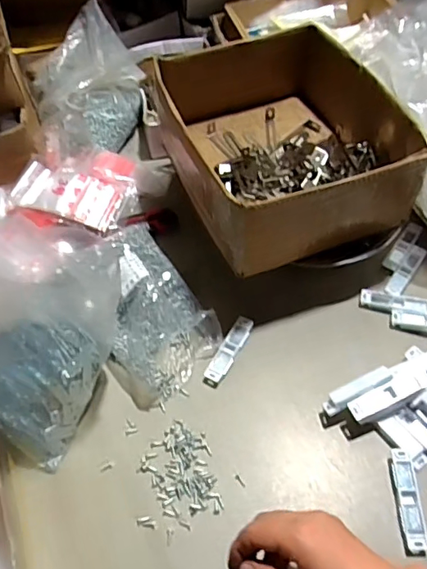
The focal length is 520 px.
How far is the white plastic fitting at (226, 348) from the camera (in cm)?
64.8
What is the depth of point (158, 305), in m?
0.614
